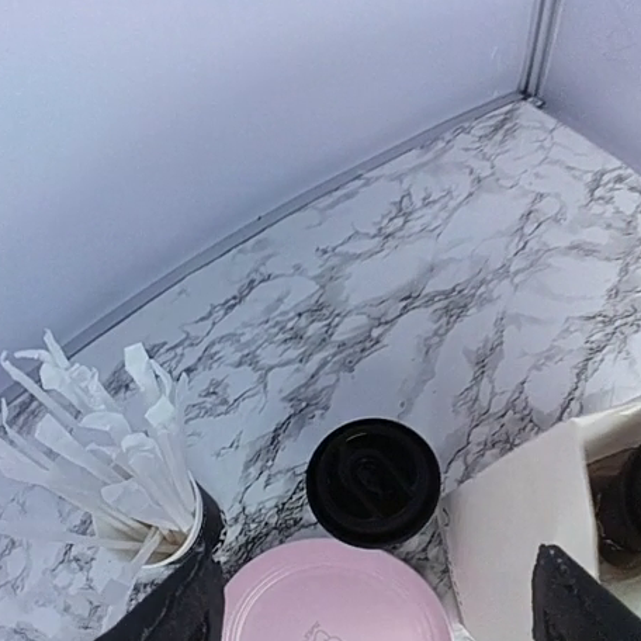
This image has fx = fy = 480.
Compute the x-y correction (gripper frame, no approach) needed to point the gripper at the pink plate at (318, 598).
Left: 4.6 centimetres / down: 26.0 centimetres
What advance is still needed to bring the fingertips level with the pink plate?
16.3 centimetres
